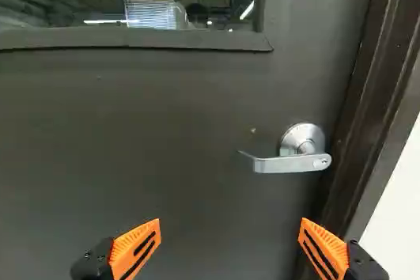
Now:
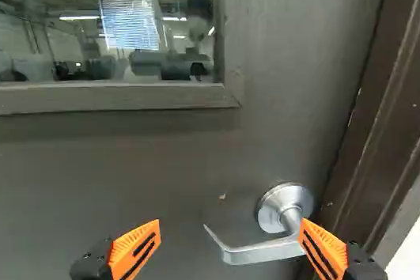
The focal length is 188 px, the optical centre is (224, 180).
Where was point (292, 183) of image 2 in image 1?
[307, 123]
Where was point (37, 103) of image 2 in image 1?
[136, 36]
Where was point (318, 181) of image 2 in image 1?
[329, 123]
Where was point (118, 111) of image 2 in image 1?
[186, 48]
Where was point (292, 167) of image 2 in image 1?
[308, 108]
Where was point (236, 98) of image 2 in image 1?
[270, 43]
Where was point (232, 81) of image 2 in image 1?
[268, 28]
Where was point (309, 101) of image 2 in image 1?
[324, 51]
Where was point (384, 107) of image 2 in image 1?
[380, 52]
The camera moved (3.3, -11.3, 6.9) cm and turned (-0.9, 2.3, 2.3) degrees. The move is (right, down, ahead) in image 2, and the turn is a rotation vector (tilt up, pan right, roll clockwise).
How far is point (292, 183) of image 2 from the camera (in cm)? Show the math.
Same point in image 1: (307, 123)
Lens distortion: small
With the camera's turn undone = (307, 123) rotated by (0.9, -2.3, -2.3) degrees = (296, 118)
Shift in y = 118 - 183 = -65 px
Pixels from centre = 118 - 180 = -62 px
Depth = (focal length · move down - pixels from centre · move ahead) / shift = (188 · (-11.3) - (-62) · 6.9) / (-65) = (-2124.4 - (-427.8)) / (-65) = -1696.6 / (-65) = 26.1 cm
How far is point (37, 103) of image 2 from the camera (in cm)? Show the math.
Same point in image 1: (136, 36)
Lens distortion: too large to triangulate
Estimated depth ≈ 15.7 cm
